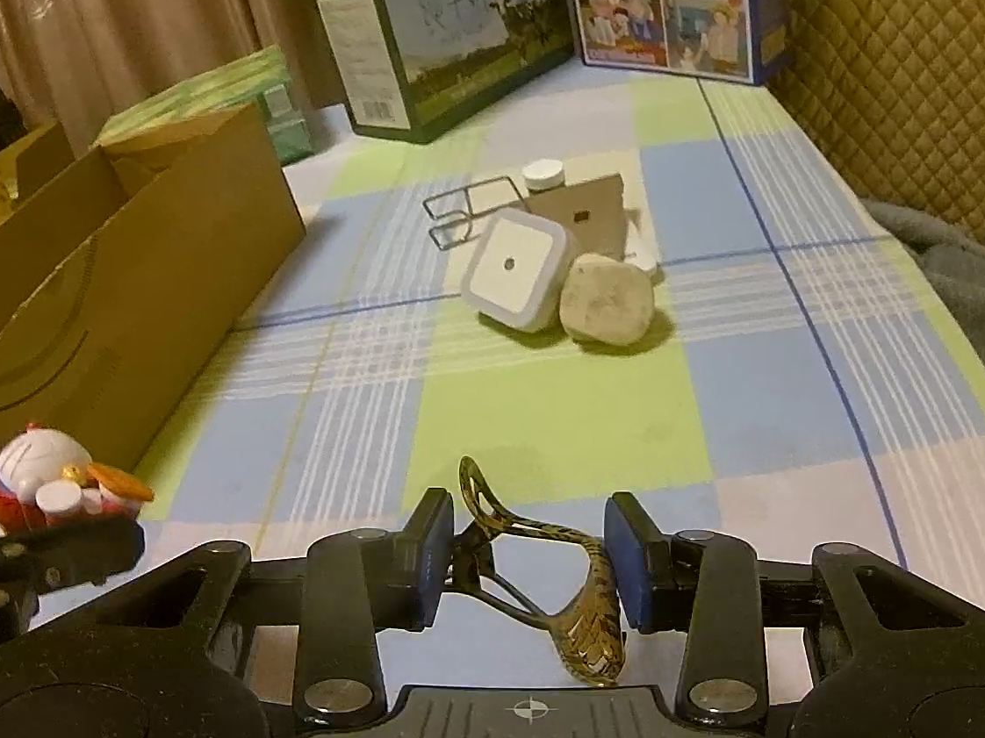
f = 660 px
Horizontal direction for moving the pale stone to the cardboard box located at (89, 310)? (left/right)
Left
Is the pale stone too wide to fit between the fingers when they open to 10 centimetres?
No
